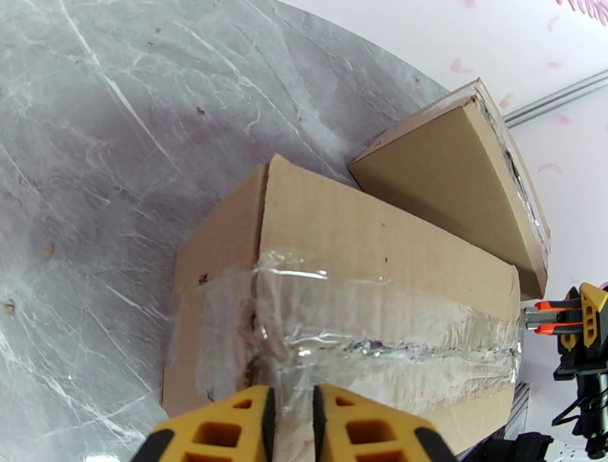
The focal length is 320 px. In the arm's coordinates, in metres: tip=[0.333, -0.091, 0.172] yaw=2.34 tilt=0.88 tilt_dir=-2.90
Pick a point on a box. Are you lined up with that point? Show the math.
Box: at (448, 164)
Spot straight below the gripper: (293, 391)
Gap right in the image ≈ 0.195 m
Gap up in the image ≈ 0.158 m
Image right, in the arm's axes = (cos(yaw), sin(yaw)) = (cos(2.34), sin(2.34)) = (-0.696, 0.718)
Image up, in the arm's axes = (-sin(yaw), cos(yaw)) = (-0.718, -0.696)
Move = gap right · image right + gap up · image up = 0.195 · (-0.696, 0.718) + 0.158 · (-0.718, -0.696) = (-0.249, 0.030) m
New position = tip + move = (0.333, -0.091) + (-0.249, 0.030) = (0.084, -0.061) m
Distance to move = √((-0.249)² + 0.030²) = 0.251 m
Lined up (within 0.02 m)? 0.251 ≥ 0.02, so no
